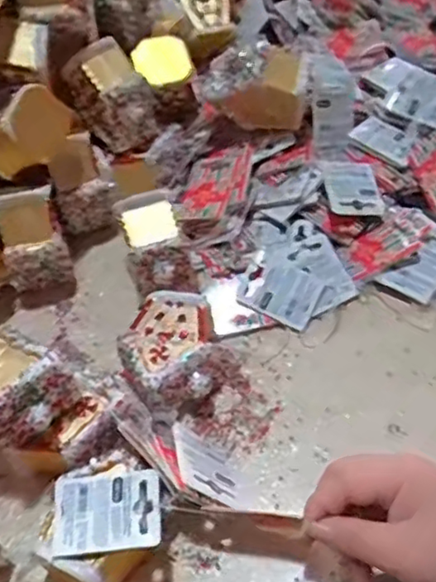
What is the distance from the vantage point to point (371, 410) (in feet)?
1.401

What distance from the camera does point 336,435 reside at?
1.362ft

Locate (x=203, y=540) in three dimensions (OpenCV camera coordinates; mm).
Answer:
(-9, 154, 378)

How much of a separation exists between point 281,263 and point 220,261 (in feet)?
0.162

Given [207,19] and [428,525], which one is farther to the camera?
[207,19]

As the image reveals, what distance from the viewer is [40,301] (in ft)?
1.731

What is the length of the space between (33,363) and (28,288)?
0.166 m

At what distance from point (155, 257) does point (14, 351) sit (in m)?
0.136

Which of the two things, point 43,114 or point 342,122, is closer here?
point 43,114

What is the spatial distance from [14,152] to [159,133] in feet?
0.476

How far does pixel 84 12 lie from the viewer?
1.735 feet

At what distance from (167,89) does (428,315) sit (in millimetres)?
305

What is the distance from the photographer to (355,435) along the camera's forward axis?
0.415 m

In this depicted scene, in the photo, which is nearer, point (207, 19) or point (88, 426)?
point (88, 426)

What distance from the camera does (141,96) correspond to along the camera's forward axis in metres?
0.539

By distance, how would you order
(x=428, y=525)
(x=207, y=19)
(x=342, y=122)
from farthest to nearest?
(x=207, y=19) → (x=342, y=122) → (x=428, y=525)

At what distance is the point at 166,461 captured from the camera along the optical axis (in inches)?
14.51

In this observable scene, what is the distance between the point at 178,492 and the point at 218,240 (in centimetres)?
22.1

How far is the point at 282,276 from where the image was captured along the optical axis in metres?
0.487

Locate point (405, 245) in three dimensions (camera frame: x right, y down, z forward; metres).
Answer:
(0.146, -0.035, 0.488)

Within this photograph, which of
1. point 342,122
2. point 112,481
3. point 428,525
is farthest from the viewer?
point 342,122

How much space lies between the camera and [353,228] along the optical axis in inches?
20.13

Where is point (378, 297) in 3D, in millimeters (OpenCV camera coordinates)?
(124, 6, 483)
